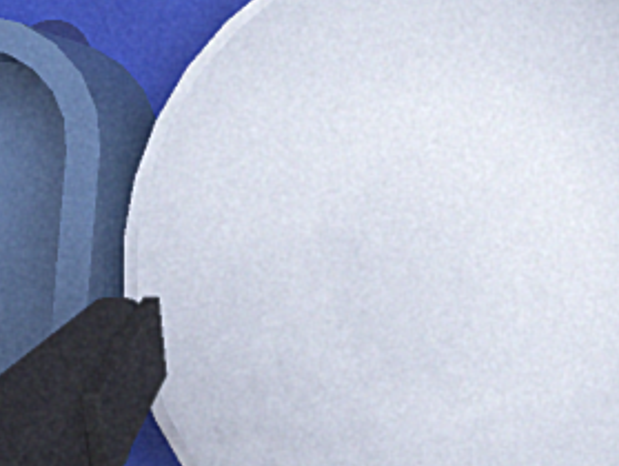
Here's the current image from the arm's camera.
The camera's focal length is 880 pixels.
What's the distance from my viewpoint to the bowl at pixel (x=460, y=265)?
about 9.2 inches

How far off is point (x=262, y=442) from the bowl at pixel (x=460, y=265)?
about 2.6 inches

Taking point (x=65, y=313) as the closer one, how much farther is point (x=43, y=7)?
about 1.6 inches

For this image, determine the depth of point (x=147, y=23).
about 9.5 inches

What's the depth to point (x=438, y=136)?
about 9.1 inches

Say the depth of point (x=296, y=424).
about 9.1 inches

